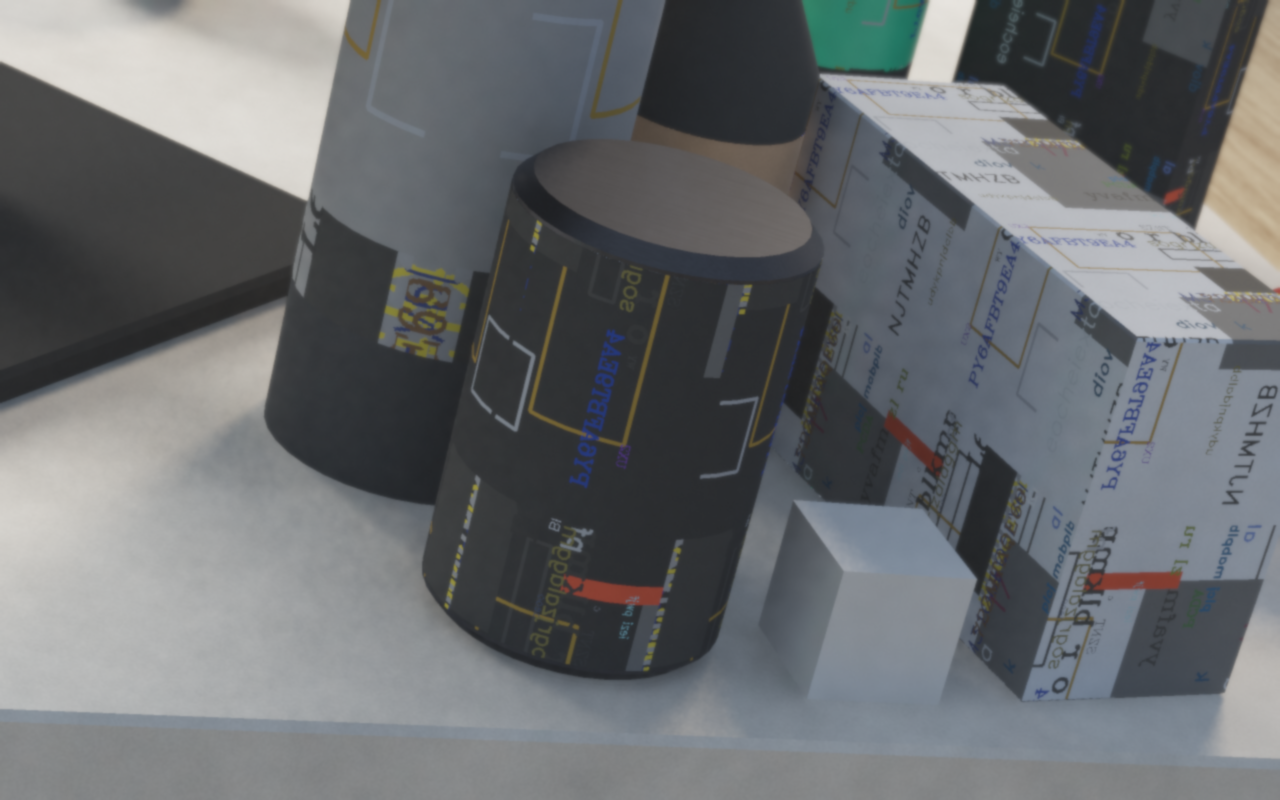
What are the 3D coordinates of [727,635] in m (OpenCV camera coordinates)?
(0.021, 0.058, 0.855)

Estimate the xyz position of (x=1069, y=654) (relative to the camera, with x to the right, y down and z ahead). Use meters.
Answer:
(0.106, 0.063, 0.858)

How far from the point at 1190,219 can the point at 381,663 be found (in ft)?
1.605

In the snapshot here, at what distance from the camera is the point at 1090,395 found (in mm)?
835

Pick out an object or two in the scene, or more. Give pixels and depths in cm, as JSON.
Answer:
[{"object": "can", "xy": [619, 407], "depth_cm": 78.6}, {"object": "cube", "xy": [866, 603], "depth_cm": 82.7}]

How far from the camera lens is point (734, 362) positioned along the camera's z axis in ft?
2.583

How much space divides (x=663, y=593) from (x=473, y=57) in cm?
13.7

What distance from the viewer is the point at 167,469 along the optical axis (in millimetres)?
866

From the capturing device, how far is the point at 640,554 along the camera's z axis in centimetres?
80.2

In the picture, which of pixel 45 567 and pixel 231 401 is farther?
pixel 231 401

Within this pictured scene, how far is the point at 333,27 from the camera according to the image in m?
1.200

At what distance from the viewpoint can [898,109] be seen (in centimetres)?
93.4

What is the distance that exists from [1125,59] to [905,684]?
391 millimetres

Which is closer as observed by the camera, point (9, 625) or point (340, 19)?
point (9, 625)

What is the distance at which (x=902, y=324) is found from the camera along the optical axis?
906 millimetres

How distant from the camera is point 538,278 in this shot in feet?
2.578

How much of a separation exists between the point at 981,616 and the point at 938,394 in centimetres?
5.9
